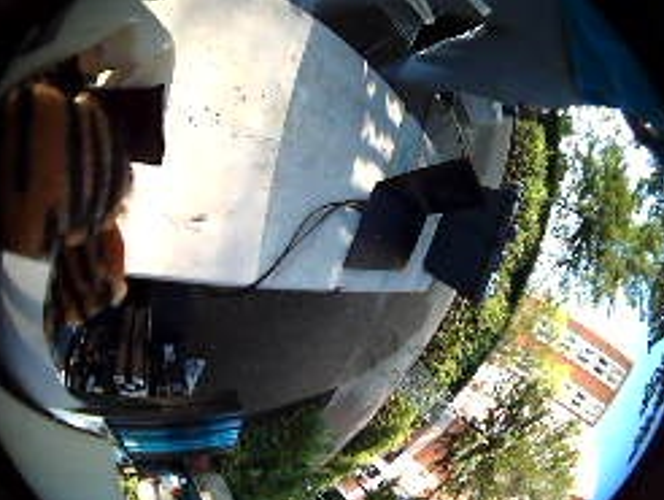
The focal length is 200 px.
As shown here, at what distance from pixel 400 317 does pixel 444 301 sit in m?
1.508

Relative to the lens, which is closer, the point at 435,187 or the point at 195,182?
the point at 195,182

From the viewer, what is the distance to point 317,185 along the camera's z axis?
0.420 metres

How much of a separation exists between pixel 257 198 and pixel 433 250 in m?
0.795

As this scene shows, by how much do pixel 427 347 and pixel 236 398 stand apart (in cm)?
451.8

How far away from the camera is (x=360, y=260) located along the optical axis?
0.583m

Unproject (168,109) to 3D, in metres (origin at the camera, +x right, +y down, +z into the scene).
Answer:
(-0.240, -0.211, 0.204)

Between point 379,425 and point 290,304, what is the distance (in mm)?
4933

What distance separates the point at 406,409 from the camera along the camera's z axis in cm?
362.9

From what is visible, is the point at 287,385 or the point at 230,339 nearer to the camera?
the point at 230,339

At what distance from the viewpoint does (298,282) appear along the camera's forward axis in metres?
0.499

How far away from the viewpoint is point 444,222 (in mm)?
837

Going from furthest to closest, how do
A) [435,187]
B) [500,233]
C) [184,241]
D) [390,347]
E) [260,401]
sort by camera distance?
[390,347], [260,401], [500,233], [435,187], [184,241]

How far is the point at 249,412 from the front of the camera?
1306 mm

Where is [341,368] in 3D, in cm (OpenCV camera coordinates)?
(10.4, 119.5, 186.8)

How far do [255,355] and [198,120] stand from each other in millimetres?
1278

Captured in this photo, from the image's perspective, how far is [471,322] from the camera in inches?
133.00

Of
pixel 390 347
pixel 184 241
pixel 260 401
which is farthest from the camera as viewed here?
pixel 390 347

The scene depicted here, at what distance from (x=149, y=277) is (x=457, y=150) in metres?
2.315

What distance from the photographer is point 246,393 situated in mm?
1210

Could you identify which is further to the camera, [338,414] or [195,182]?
[338,414]

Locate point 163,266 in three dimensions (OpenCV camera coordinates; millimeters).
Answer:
(-297, 28, 288)

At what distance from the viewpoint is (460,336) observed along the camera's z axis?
11.279ft
